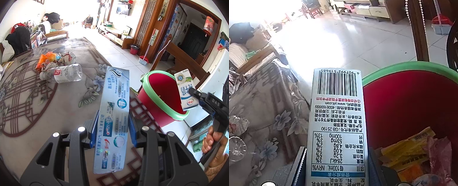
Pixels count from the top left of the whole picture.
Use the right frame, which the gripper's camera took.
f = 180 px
closer: the spot at column 270, row 50 or the milk carton @ column 337, row 139: The milk carton @ column 337, row 139
nearer to lens (the spot at column 308, row 8 / the spot at column 300, row 49): The spot at column 300, row 49
larger camera distance the spot at column 326, row 37 or the spot at column 433, row 57: The spot at column 326, row 37
true distance the milk carton @ column 337, row 139 to the spot at column 270, row 50: 7.3 ft
the spot at column 346, row 40 depth value: 8.5 ft
